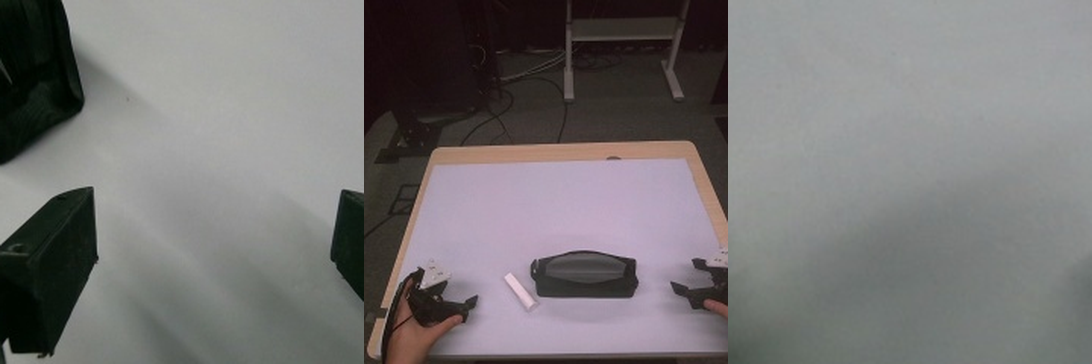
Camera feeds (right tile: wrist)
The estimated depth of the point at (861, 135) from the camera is 124 millimeters.
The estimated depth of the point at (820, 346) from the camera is 97 millimeters.
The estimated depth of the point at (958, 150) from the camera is 123 millimeters.
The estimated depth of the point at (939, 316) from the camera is 101 millimeters.
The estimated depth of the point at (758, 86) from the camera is 131 millimeters.
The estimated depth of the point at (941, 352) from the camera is 98 millimeters.
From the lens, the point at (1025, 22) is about 147 millimeters away.
